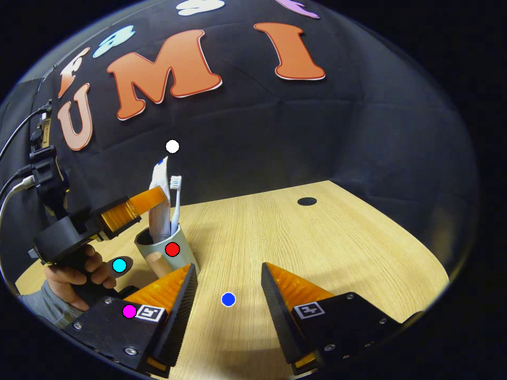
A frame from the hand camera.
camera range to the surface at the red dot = 0.201 m
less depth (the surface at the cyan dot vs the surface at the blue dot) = the surface at the blue dot
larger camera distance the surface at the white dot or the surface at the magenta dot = the surface at the white dot
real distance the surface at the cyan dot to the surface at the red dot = 0.197 m
